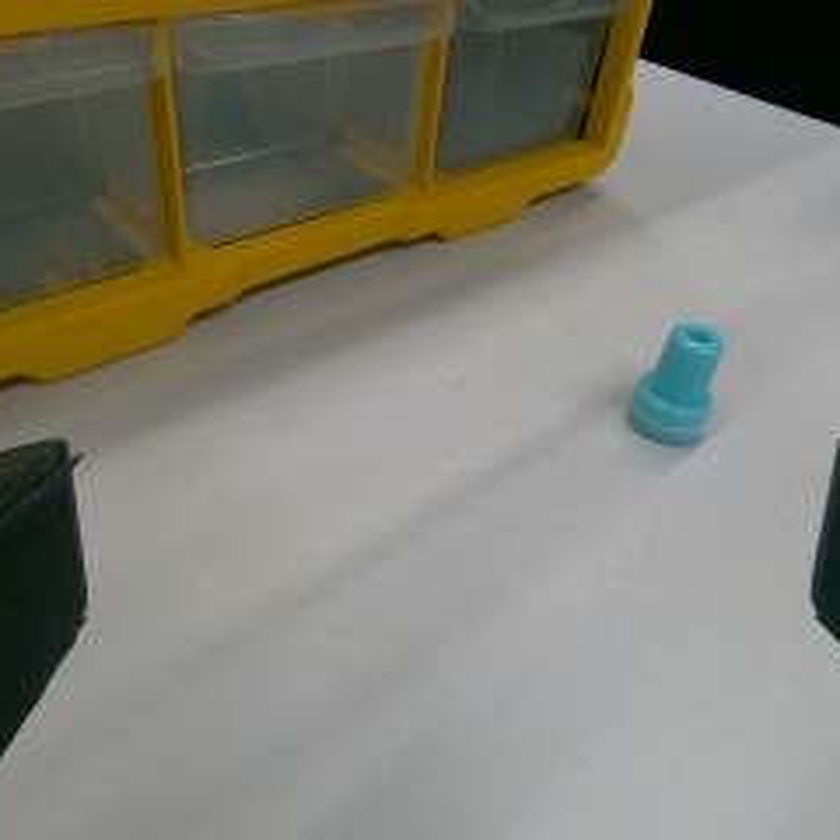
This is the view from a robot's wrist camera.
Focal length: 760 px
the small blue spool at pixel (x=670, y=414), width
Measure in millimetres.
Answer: 20
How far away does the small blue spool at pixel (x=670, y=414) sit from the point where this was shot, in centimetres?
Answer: 25.4
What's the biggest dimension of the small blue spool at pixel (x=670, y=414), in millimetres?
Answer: 42
